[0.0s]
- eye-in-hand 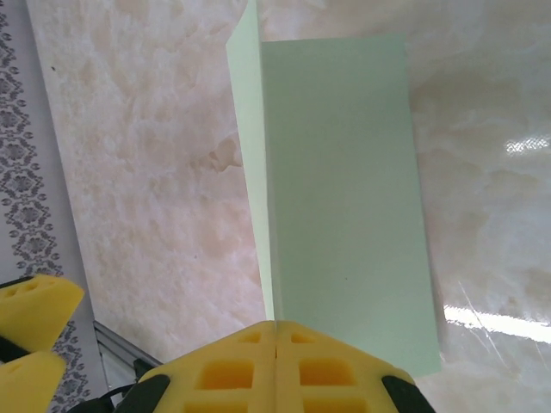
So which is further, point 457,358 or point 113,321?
point 113,321
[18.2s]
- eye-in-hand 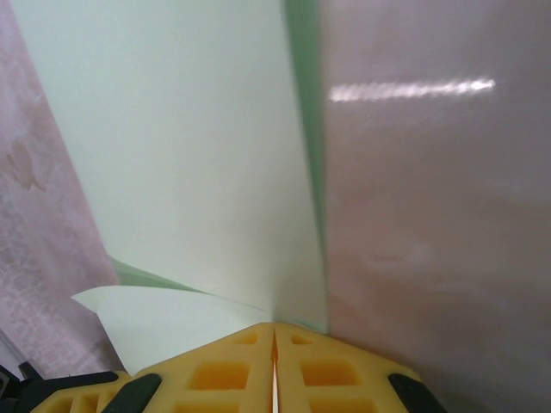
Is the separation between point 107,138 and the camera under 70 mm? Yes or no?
no
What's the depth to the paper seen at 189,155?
~88 mm
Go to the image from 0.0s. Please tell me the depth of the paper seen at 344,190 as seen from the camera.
~168 mm
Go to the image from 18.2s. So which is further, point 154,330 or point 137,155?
point 154,330
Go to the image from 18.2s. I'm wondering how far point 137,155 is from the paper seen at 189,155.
~25 mm
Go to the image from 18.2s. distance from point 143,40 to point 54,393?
~160 mm
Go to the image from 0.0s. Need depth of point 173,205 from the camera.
~380 mm
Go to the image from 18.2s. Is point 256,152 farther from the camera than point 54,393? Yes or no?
no
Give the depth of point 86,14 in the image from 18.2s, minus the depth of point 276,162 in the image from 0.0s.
-61 mm
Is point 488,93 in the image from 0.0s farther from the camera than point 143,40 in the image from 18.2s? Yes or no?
yes
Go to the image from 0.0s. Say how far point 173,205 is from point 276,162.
~253 mm
